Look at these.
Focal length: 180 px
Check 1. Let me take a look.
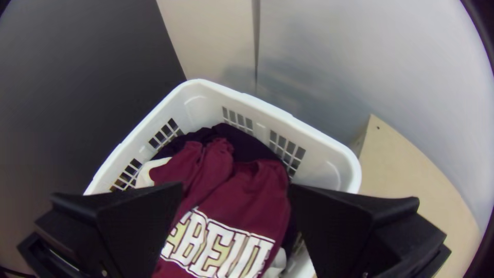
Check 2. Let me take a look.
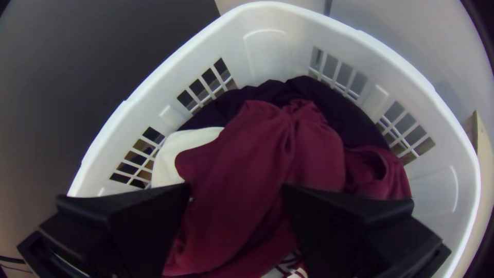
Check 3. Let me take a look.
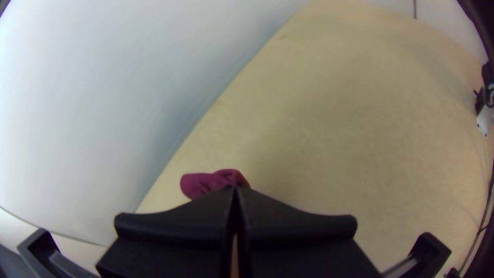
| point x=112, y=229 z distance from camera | 63.6 cm |
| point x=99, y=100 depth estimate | 40.1 cm |
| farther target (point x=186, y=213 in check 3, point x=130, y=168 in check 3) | point x=130, y=168 in check 3 |
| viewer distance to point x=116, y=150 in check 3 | 50.6 cm |
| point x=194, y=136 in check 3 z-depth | 50.3 cm |
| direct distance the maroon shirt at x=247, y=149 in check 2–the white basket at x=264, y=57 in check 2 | 17.3 cm |
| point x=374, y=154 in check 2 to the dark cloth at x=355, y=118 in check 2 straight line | 6.1 cm |
